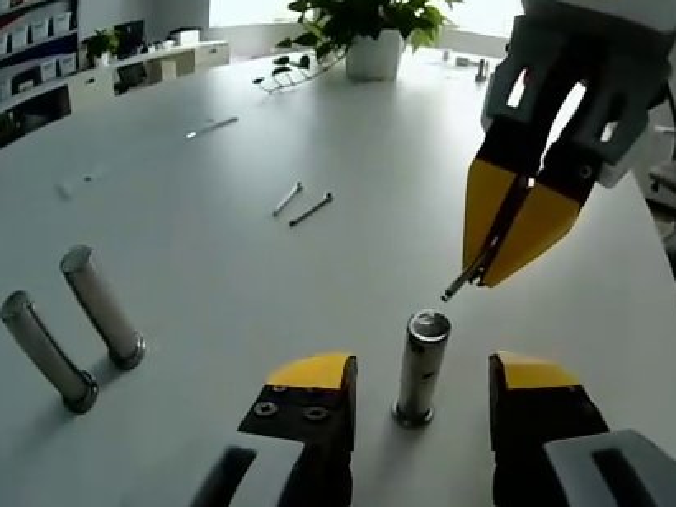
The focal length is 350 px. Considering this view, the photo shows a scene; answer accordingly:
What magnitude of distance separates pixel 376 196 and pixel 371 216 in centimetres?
3.2

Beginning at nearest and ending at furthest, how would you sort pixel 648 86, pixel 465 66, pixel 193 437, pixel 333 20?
pixel 648 86 → pixel 193 437 → pixel 333 20 → pixel 465 66

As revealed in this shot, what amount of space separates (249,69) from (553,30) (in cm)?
99.9

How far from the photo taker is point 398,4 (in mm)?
633

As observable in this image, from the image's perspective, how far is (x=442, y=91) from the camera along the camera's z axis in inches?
26.48

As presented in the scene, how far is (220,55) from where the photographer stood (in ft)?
9.05

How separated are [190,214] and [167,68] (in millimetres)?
3538

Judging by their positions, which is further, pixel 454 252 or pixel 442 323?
pixel 454 252

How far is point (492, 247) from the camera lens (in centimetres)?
12.6

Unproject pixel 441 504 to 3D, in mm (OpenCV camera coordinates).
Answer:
(33, 101, 107)

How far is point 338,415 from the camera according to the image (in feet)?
0.27

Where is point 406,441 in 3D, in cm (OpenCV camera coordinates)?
(2.4, 8.1, 13.2)

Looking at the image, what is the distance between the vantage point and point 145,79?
327.1cm

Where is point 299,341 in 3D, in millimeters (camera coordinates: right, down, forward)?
(-21, 46, 179)

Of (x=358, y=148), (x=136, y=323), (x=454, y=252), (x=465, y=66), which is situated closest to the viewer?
(x=136, y=323)

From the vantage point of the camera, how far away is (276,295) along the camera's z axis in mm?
207

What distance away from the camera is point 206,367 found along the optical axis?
6.48 inches

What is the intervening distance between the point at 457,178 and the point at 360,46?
1.747 ft

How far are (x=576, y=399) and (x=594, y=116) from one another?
4.30 inches

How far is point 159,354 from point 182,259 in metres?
0.08

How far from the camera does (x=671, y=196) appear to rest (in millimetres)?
1465

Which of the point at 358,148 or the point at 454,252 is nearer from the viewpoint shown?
the point at 454,252

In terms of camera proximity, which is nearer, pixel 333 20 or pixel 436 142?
pixel 436 142
